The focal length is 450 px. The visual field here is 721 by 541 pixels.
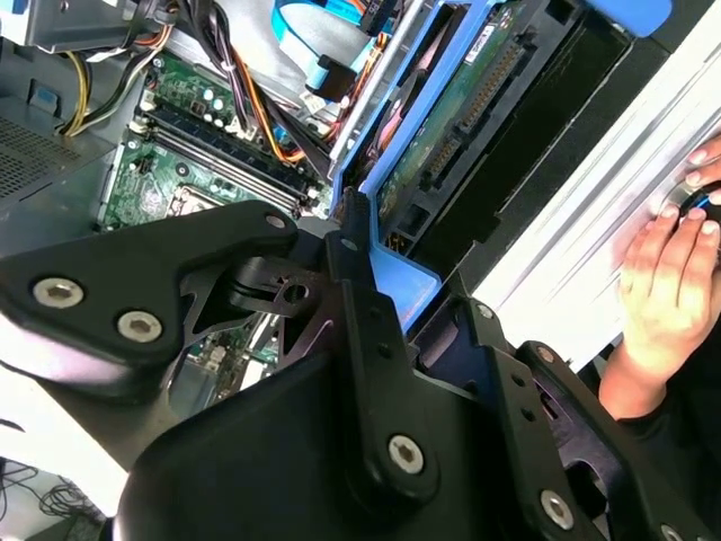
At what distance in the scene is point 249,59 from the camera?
348 millimetres

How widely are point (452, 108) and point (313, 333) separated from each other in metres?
0.07

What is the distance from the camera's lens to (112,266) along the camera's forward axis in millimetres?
73

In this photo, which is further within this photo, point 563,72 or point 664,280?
point 664,280

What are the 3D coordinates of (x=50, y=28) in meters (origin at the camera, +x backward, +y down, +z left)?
(-0.211, -0.114, 0.148)

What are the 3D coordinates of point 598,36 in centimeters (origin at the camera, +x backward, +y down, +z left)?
(-10.8, -5.7, -5.9)

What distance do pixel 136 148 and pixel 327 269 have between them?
33.4cm

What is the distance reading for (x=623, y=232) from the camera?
418mm

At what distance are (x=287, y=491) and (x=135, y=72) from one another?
365 millimetres

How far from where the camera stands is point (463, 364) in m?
0.11

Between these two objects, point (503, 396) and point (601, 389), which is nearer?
point (503, 396)

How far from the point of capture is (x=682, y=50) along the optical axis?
0.35 m

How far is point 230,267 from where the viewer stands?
100 millimetres

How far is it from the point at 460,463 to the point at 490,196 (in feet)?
0.26

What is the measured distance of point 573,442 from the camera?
0.10m

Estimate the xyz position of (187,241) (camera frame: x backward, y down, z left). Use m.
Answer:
(-0.087, -0.005, 0.034)

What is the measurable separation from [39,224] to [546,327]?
46.7 cm

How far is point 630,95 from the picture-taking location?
7.61 inches

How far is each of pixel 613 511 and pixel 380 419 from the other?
5.6 cm

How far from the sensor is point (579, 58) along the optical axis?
11.1 cm

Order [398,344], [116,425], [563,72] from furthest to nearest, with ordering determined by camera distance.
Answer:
[563,72]
[398,344]
[116,425]

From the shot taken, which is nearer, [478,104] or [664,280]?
[478,104]

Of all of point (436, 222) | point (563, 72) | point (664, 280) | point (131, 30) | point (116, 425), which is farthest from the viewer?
point (664, 280)
